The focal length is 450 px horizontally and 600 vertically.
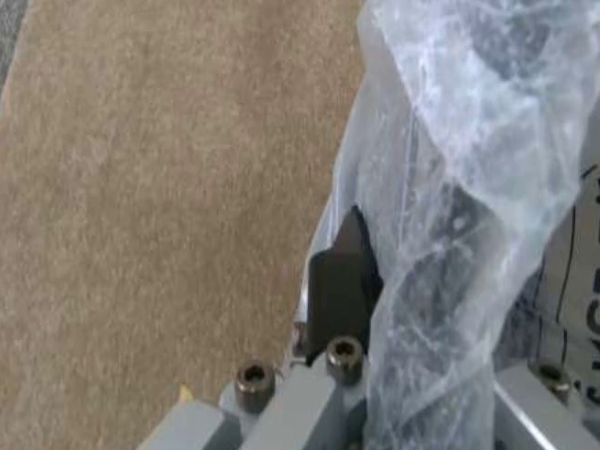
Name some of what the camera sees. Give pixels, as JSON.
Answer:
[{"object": "crinkled liner bag", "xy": [474, 186]}]

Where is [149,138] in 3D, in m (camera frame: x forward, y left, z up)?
(0.482, 0.158, 0.068)

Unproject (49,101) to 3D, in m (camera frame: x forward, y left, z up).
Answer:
(0.507, 0.274, 0.101)

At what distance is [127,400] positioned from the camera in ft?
1.295

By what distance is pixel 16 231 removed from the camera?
456mm

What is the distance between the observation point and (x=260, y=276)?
424 millimetres

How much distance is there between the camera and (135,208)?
0.456m

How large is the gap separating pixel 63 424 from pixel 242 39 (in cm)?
34.3

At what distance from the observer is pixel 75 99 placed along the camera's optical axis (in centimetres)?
50.5

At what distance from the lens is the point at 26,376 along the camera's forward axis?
16.07 inches

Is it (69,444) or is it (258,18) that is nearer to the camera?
(69,444)

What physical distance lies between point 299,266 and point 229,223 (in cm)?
7.7

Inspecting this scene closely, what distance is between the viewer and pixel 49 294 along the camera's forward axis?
0.432m

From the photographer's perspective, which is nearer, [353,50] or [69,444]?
[69,444]

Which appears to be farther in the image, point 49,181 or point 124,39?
point 124,39

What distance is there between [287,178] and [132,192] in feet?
0.514

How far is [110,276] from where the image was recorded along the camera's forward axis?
0.434m

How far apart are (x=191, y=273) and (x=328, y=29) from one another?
0.257 meters
